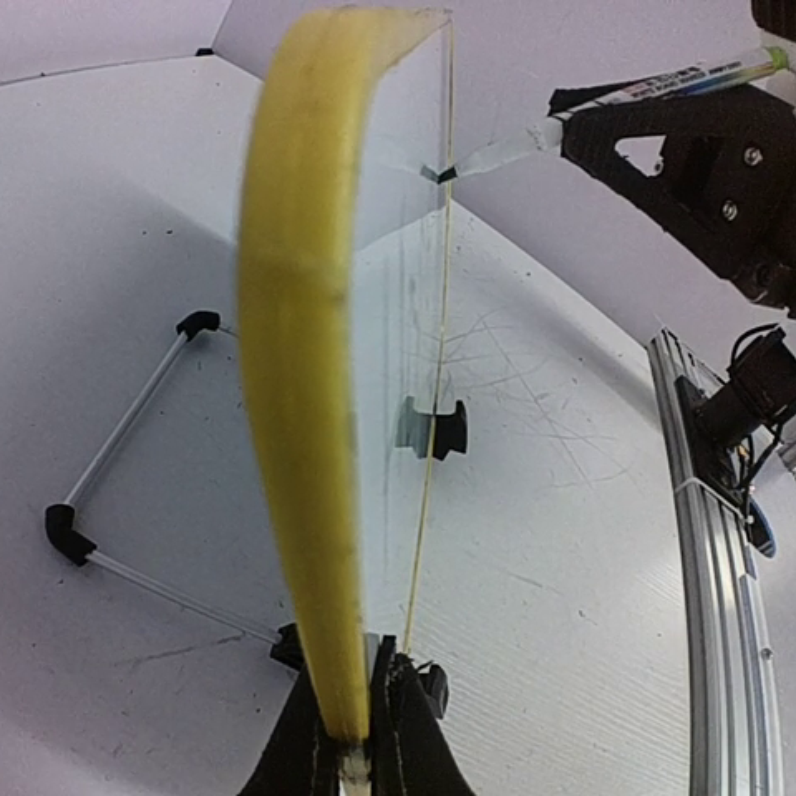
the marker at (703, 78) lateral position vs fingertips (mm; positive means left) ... -111
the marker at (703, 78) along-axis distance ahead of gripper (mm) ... 109
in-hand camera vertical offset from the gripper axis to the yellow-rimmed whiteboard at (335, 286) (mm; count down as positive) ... -78
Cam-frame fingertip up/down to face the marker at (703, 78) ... up
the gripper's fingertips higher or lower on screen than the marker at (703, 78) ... lower
